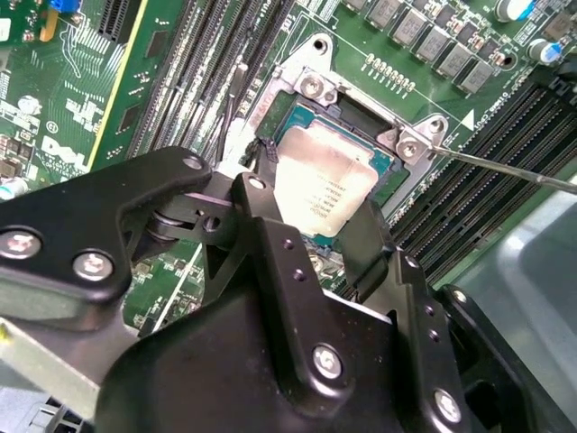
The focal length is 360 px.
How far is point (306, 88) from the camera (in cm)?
13.6
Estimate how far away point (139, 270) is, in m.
0.20
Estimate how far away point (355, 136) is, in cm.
14.6
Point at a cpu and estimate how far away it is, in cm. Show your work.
Pixel: (325, 180)
Edge pixels: (279, 152), (361, 202)
Apparent size = sqrt((361 - 279)**2 + (202 - 152)**2) = 96 px
Actual size ~ 4.2 cm
Distance from the camera = focal length * actual size / apparent size = 360 * 4.2 / 96 = 15.8 cm
